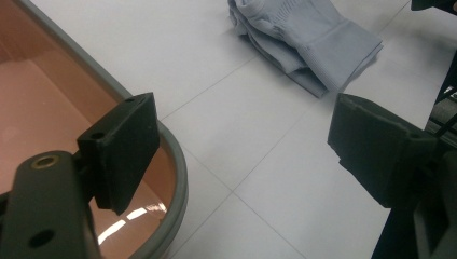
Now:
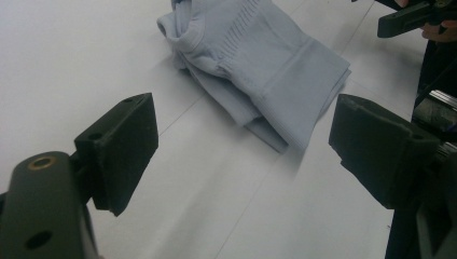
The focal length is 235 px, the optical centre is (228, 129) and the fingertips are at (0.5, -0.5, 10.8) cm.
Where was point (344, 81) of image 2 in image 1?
[376, 54]
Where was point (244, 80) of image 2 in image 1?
[293, 35]
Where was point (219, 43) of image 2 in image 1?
[275, 12]
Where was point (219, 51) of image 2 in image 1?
[274, 17]
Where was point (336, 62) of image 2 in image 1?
[370, 38]
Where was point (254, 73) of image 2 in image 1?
[301, 34]
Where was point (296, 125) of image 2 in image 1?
[334, 73]
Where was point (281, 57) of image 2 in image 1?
[322, 28]
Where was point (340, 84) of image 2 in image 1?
[372, 55]
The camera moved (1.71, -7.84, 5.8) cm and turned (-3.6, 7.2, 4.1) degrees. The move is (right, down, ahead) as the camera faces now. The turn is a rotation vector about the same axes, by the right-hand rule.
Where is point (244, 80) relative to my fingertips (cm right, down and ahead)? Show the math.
Same point in image 1: (293, 35)
Lens distortion: small
Without the rotation = (293, 35) rotated by (3.6, -7.2, -4.1) degrees = (256, 17)
Shift in y = 17 − 80 = -63 px
Pixels from centre = 17 − 129 = -112 px
Depth = (focal length × move down − pixels from centre × move ahead) ÷ shift = (235 × (-7.84) − (-112) × 5.8) ÷ (-63) = (-1842.4 − (-649.6)) ÷ (-63) = -1192.8 ÷ (-63) = 18.9 cm
Right of the camera = (x − centre x) × depth ÷ focal length = (244 − 228) × 18.9 ÷ 235 = 1.3 cm
Down from the camera = (y − centre y) × depth ÷ focal length = (80 − 129) × 18.9 ÷ 235 = -3.9 cm
Offset = (right, down, depth) − fingertips = (1.3, -3.9, 18.9) − (0.5, -0.5, 10.8) = (0.8, -3.4, 8.1) cm
Between the fingers? no
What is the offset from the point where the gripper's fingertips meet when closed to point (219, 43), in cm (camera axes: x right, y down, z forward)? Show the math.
Same point in image 1: (275, 12)
Lens distortion: small
Without the rotation = (275, 12) rotated by (3.6, -7.2, -4.1) degrees = (237, -7)
Shift in y = -7 − 43 = -50 px
Pixels from centre = -7 − 129 = -136 px
Depth = (focal length × move down − pixels from centre × move ahead) ÷ shift = (235 × (-7.84) − (-136) × 5.8) ÷ (-50) = (-1842.4 − (-788.8)) ÷ (-50) = -1053.6 ÷ (-50) = 21.1 cm
Right of the camera = (x − centre x) × depth ÷ focal length = (219 − 228) × 21.1 ÷ 235 = -0.8 cm
Down from the camera = (y − centre y) × depth ÷ focal length = (43 − 129) × 21.1 ÷ 235 = -7.7 cm
Offset = (right, down, depth) − fingertips = (-0.8, -7.7, 21.1) − (0.5, -0.5, 10.8) = (-1.3, -7.2, 10.3) cm
Between the fingers? no
